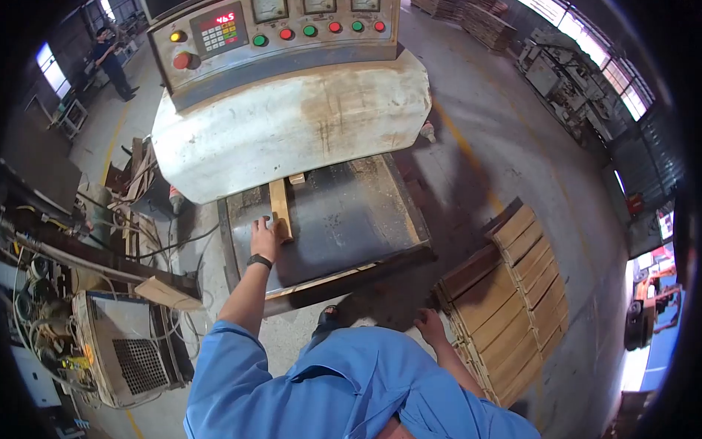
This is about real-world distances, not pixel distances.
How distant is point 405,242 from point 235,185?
0.569 meters

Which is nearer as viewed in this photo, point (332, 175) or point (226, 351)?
point (226, 351)

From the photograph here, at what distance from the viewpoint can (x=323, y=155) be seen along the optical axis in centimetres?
63.0

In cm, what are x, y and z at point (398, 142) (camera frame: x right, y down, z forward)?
(15.8, -25.2, 71.3)

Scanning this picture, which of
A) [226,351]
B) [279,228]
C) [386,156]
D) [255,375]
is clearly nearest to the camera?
[255,375]

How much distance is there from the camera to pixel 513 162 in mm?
2118

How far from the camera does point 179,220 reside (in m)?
1.531

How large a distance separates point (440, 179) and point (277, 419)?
201.5cm

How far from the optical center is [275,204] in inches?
27.36

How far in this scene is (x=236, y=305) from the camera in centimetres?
40.7

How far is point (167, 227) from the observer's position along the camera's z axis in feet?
4.956

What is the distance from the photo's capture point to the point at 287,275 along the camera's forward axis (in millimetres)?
683

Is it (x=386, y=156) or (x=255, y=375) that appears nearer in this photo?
(x=255, y=375)

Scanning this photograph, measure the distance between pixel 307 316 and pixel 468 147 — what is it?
2110mm

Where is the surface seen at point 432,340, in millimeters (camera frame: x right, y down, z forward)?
(235, 341, 556)

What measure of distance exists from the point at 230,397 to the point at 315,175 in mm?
732

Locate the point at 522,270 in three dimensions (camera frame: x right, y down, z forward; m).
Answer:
(1.186, 0.331, 1.220)

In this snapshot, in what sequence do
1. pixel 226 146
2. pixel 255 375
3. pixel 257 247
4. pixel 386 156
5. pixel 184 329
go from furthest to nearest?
pixel 184 329
pixel 386 156
pixel 257 247
pixel 226 146
pixel 255 375

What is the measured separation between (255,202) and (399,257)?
0.533 meters

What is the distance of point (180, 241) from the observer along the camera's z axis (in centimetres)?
149.7

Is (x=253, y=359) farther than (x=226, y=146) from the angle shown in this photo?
No

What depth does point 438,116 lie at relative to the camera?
200.6 centimetres

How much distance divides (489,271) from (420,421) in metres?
1.375
